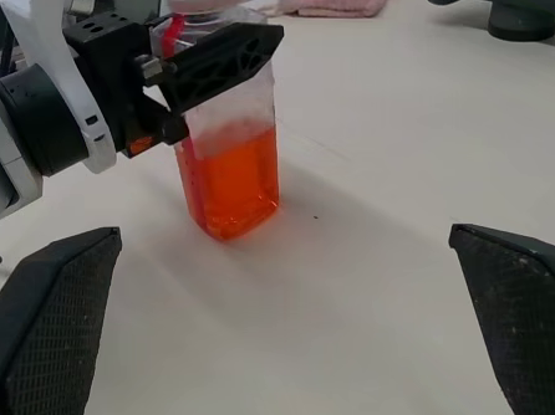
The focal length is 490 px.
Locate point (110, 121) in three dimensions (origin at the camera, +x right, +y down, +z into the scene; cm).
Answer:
(-7.8, -4.0, 22.1)

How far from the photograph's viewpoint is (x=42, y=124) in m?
0.204

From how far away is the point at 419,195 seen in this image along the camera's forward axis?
0.331 metres

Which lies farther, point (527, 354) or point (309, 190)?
point (309, 190)

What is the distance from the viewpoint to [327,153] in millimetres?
381

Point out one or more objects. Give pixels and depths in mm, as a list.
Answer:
- drink [234,184]: 305 mm
- bottle [227,141]: 286 mm

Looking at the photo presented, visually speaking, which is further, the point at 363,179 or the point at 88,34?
the point at 363,179

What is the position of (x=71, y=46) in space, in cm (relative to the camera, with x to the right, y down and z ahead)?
(-9.1, -7.1, 20.7)

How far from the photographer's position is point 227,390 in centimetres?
22.6

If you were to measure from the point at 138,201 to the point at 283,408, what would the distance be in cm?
19.1

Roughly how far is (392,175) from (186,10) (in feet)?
0.600

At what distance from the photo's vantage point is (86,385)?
0.080 m

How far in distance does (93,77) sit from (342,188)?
0.617 feet

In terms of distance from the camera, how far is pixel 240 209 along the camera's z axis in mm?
315

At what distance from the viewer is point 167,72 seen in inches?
8.47

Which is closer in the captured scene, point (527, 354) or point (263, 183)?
point (527, 354)

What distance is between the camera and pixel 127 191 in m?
0.359

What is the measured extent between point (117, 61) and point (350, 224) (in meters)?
0.172
